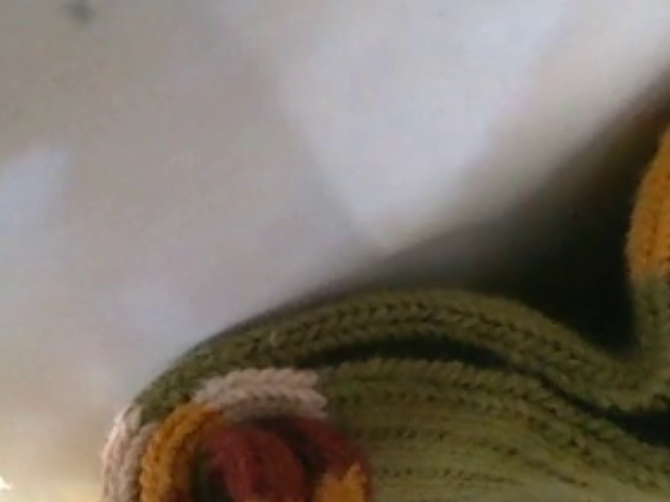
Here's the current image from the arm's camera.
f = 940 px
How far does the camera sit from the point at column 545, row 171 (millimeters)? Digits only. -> 80
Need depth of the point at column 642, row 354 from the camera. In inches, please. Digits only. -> 3.3
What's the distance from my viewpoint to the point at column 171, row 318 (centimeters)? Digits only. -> 7.1
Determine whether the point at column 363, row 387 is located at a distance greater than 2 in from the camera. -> Yes
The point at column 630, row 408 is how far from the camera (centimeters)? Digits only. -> 8.4
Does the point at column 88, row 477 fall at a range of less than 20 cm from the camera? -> Yes
